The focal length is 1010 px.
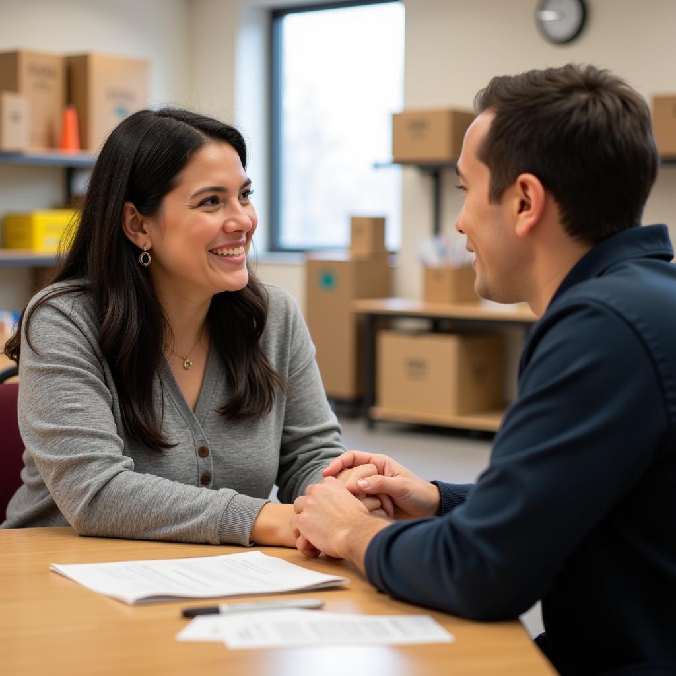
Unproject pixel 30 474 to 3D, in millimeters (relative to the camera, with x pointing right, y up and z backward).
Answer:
(-532, -237, -1742)

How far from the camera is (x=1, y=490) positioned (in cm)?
189

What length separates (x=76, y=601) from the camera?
46.3 inches

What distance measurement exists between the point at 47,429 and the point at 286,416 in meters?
0.51

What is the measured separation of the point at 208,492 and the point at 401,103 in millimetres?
5240

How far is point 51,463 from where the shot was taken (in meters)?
1.53

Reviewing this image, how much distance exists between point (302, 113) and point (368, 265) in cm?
158

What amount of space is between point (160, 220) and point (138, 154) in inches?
4.8

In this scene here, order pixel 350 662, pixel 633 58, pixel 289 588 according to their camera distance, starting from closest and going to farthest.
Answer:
1. pixel 350 662
2. pixel 289 588
3. pixel 633 58

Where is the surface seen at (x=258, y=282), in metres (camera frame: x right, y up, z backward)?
(-0.15, 0.11, -1.96)

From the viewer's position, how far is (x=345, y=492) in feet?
4.51

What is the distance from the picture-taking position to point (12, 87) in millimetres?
5480

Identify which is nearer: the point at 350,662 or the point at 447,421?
the point at 350,662

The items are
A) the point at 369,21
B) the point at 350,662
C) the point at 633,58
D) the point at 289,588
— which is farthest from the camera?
the point at 369,21

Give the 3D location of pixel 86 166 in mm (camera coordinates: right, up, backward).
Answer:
(-1516, 1031, -6070)

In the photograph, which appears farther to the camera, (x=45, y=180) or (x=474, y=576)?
(x=45, y=180)

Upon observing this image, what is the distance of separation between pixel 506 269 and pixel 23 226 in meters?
4.88

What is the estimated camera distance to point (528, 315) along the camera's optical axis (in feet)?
16.4

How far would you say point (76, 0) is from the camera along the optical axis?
6266mm

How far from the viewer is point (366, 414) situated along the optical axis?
5.67 m

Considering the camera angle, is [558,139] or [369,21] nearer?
[558,139]

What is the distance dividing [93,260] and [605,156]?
1.00 metres

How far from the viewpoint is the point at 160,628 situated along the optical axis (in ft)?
3.54
